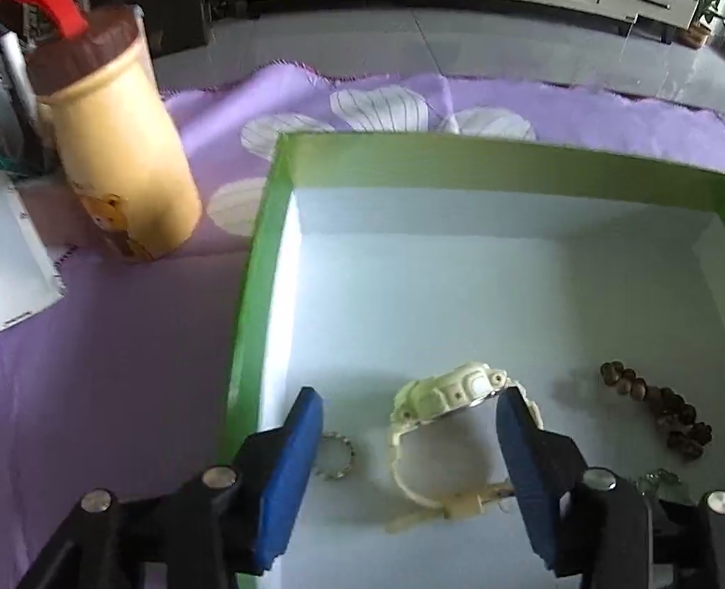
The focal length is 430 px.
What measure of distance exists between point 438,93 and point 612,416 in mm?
280

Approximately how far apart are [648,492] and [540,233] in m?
0.159

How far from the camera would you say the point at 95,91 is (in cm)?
15.3

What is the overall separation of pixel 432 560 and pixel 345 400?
0.271 feet

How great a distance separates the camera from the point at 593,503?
6.7 centimetres

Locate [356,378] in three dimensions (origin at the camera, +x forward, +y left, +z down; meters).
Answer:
(0.201, 0.003, 0.039)

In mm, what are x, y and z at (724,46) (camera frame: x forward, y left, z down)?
(1624, -2197, -1554)

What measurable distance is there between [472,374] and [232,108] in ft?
0.912

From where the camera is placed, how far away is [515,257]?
0.237 m

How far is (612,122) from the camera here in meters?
0.326

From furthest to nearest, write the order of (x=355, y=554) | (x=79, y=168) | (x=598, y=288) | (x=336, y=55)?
1. (x=336, y=55)
2. (x=598, y=288)
3. (x=79, y=168)
4. (x=355, y=554)

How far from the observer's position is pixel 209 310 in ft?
0.730

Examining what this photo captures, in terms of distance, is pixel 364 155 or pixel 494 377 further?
pixel 364 155

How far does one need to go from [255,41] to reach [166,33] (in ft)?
1.100

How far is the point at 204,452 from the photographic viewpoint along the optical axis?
0.182 meters

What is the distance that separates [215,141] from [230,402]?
0.242m

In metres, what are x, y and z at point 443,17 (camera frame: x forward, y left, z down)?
(1.404, -0.289, -1.070)

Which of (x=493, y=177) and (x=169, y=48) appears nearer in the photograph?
(x=493, y=177)

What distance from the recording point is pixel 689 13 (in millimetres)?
1295

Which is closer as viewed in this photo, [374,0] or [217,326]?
[217,326]

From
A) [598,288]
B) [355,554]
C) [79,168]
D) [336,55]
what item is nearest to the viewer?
[355,554]

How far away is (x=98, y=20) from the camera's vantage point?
0.145m

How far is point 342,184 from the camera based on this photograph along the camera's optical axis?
0.698 ft
